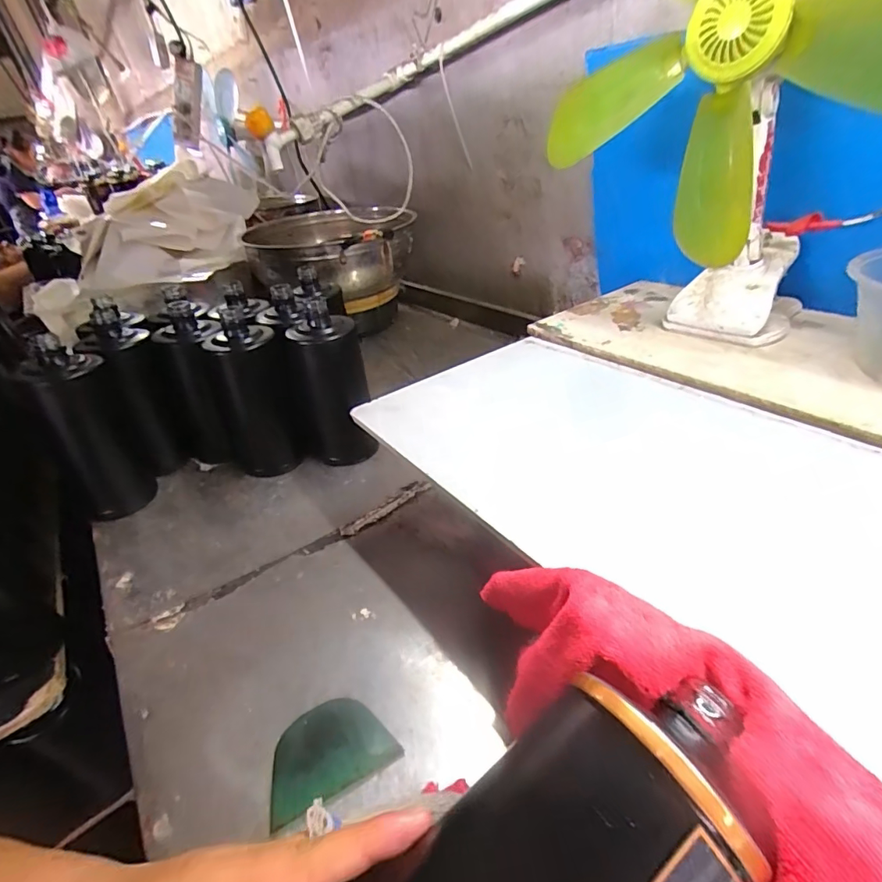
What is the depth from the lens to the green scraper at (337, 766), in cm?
31.5
